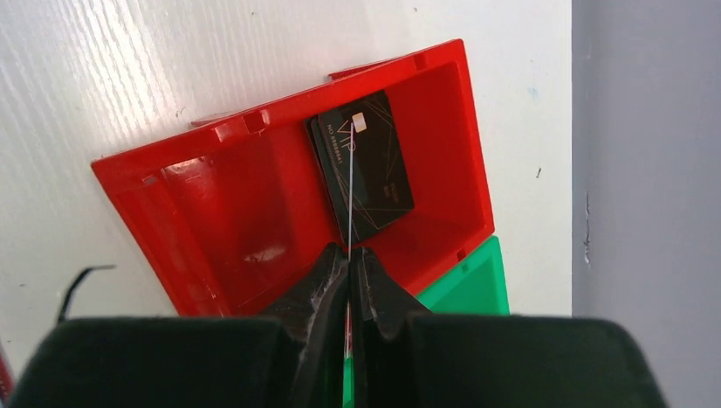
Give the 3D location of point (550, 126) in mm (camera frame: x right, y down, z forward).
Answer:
(204, -83, 404)

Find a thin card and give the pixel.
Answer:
[350,200]

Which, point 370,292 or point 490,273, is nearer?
point 370,292

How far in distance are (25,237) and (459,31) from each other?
0.310 meters

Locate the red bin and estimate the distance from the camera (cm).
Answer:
(223, 222), 21.2 cm

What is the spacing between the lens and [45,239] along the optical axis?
0.554ft

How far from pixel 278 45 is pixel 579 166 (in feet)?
1.295

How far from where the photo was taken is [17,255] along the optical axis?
164 millimetres

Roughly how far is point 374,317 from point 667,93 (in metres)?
0.457

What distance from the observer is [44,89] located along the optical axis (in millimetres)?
161

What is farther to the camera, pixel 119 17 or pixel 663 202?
pixel 663 202

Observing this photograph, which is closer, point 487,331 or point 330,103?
point 487,331

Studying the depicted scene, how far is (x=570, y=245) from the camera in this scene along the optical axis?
18.57 inches

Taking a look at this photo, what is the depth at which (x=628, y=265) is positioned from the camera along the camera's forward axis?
0.457m

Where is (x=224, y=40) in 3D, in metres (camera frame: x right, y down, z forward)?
(-0.073, -0.088, 0.201)

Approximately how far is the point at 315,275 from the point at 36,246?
0.151 m

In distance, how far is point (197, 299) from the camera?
0.571 ft

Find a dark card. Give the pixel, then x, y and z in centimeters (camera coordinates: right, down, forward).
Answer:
(381,182), at (1.4, -1.5, 25.2)

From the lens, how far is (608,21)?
15.94 inches

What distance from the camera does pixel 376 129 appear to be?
0.242 metres
